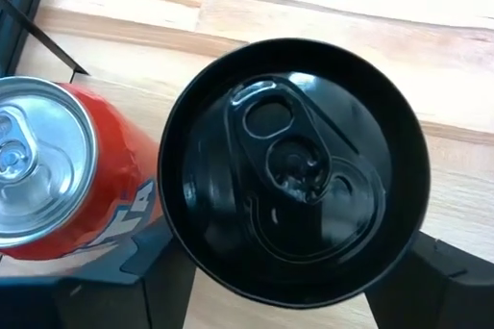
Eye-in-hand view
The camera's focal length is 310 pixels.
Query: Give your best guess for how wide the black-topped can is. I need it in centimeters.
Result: 7.2cm
